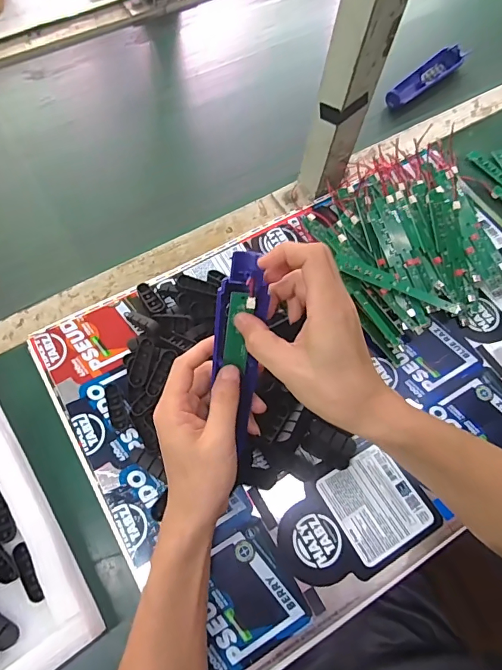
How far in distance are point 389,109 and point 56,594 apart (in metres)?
0.722

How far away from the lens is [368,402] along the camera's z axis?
292mm

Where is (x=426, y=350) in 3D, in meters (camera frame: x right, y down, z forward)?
(0.190, 0.017, 0.471)

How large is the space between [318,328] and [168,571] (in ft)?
0.678

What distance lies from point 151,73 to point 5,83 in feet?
0.705

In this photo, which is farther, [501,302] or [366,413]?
[501,302]

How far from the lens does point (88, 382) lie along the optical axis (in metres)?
0.431

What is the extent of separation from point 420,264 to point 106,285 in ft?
1.170

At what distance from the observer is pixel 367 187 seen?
0.523 metres

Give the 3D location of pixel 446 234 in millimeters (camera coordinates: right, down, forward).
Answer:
(221, -113, 489)

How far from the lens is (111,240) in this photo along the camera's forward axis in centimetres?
56.9

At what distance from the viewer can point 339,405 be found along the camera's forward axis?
294 mm

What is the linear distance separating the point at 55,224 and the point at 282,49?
0.431 metres

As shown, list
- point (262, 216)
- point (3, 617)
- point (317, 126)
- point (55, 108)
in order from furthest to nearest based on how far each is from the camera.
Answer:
point (55, 108) > point (262, 216) > point (317, 126) > point (3, 617)

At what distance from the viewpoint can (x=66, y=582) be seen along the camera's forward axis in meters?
0.334

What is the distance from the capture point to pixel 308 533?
389 mm

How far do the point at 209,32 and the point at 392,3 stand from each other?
468 mm

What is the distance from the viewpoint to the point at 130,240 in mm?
574

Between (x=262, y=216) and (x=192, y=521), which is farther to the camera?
(x=262, y=216)

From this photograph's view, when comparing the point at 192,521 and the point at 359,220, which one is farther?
the point at 359,220

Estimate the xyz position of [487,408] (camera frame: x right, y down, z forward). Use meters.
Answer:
(0.244, 0.075, 0.450)

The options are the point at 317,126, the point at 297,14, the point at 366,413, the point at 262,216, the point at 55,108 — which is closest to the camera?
the point at 366,413

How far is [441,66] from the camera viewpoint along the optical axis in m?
0.677
